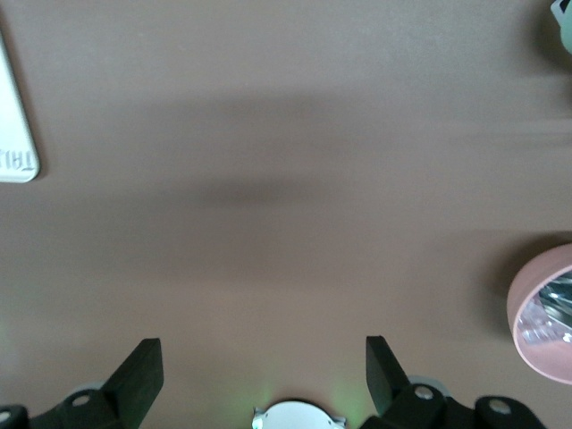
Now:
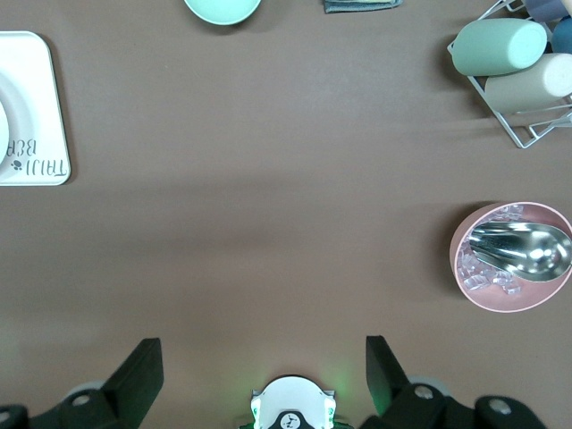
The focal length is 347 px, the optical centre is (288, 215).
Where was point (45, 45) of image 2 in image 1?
out of view
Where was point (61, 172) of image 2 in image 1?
[29, 166]
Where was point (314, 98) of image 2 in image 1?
[339, 83]
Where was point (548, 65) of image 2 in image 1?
out of view
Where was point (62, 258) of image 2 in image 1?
[43, 259]
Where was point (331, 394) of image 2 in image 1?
[341, 421]
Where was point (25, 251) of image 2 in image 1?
[4, 249]
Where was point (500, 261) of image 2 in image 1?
out of view
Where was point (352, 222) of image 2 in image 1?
[381, 246]
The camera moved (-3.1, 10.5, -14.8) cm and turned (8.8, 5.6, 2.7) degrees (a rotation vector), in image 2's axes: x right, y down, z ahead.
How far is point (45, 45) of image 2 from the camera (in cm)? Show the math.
Same point in image 1: out of view, so can't triangulate
Estimated depth ≈ 59.1 cm
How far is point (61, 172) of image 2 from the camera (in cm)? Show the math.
Same point in image 1: (29, 166)
Lens distortion: small
Corrected for the turn = (29, 166) rotated by (-8.8, -5.6, -2.7) degrees = (-27, 232)
Disparity in x = -27 − 61 = -88 px
Pixels from centre = -27 − 288 = -315 px
Depth = (focal length × move right − pixels from centre × move ahead) / disparity = (347 × (-3.1) − (-315) × (-14.8)) / (-88) = (-1075.7 − 4662) / (-88) = -5737.7 / (-88) = 65.2 cm
